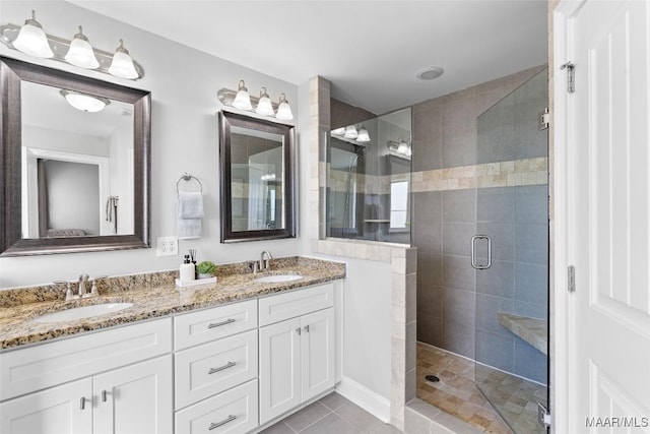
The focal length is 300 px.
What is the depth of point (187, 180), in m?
2.004
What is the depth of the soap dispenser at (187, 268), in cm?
186.8
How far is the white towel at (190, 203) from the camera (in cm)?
196.5
